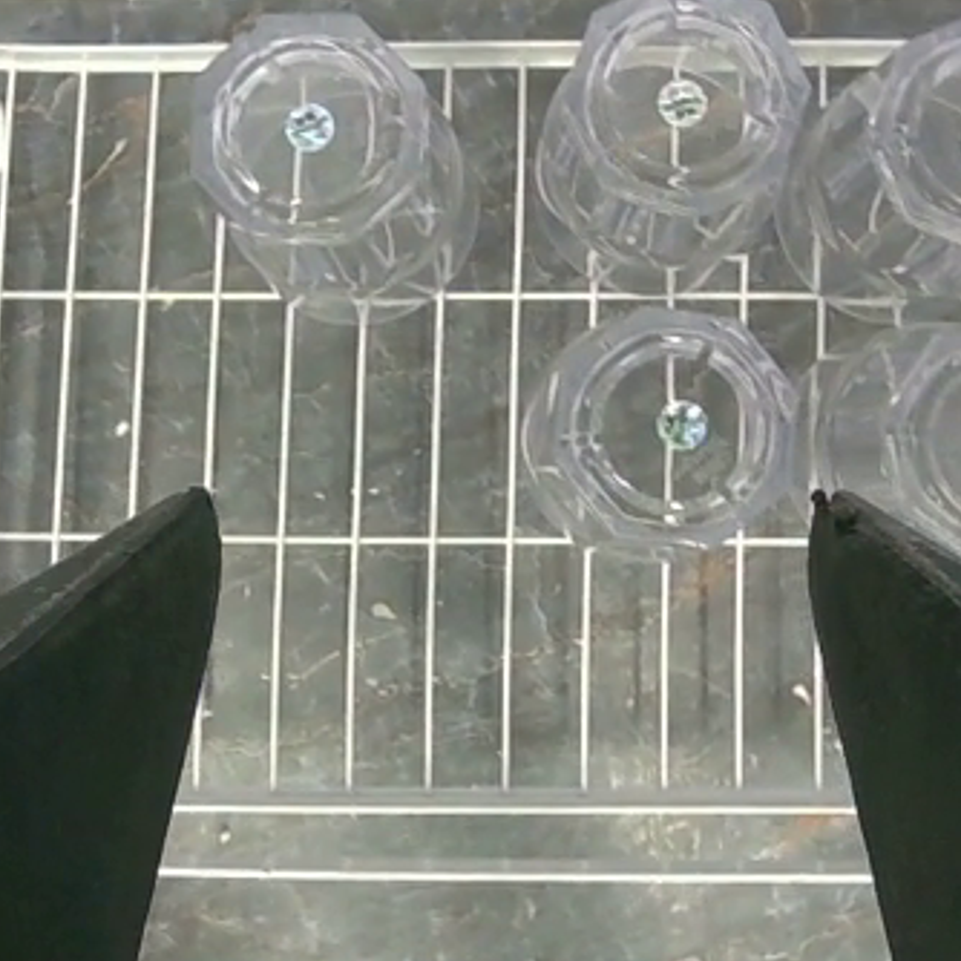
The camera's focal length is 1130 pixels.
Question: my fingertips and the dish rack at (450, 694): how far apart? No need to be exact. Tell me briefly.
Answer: That's about 29 cm.

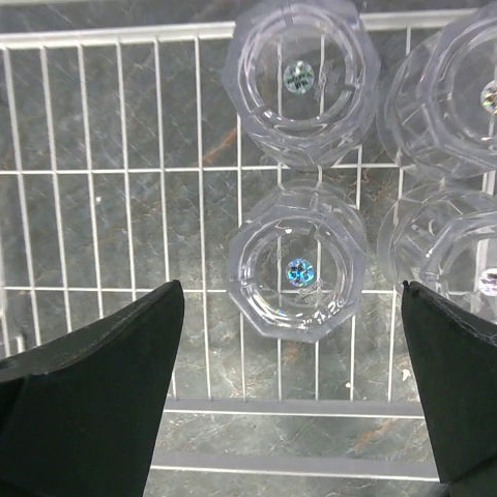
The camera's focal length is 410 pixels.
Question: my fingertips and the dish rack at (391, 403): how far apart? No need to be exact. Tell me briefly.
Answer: That's about 24 cm.

